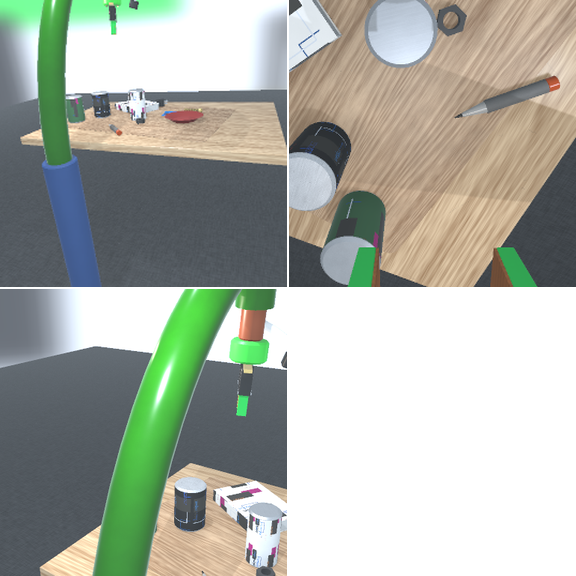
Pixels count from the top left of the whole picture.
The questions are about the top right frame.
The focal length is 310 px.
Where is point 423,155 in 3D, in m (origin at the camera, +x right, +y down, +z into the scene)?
(-0.014, 0.017, 0.455)

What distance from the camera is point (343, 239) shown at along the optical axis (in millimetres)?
370

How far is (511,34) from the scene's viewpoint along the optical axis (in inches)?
15.69

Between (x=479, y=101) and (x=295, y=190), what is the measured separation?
25.8cm

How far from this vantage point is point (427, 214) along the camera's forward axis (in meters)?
0.495

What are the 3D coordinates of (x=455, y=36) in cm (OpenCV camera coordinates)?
(2.8, -13.5, 39.3)

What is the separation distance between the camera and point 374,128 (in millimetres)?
432

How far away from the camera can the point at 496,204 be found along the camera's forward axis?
0.496m

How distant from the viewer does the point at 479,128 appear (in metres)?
0.445

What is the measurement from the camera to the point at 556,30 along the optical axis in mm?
401

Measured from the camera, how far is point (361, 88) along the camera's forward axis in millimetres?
408

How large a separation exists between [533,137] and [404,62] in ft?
0.821
